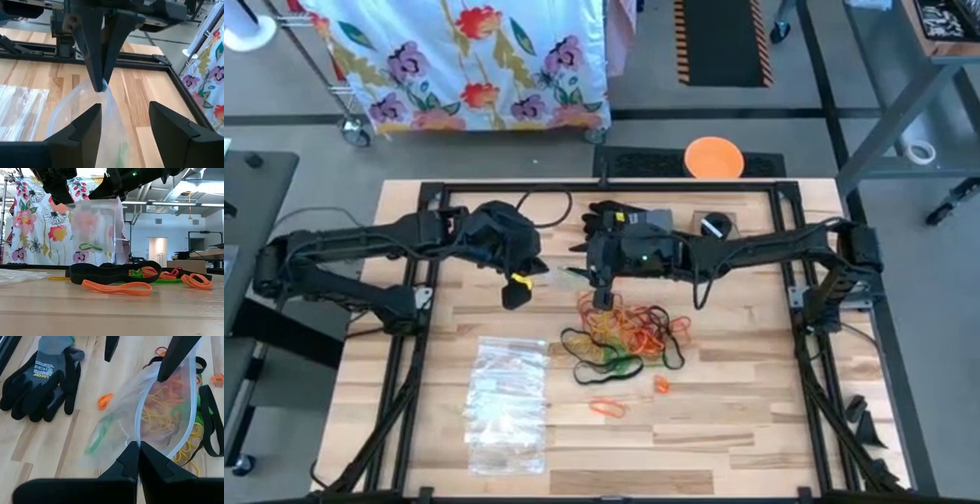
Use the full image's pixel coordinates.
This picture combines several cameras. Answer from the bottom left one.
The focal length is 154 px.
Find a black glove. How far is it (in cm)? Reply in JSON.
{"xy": [38, 381], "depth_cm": 32.2}
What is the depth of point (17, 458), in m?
0.279
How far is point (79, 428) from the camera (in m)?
0.307
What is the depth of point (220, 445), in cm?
30.7
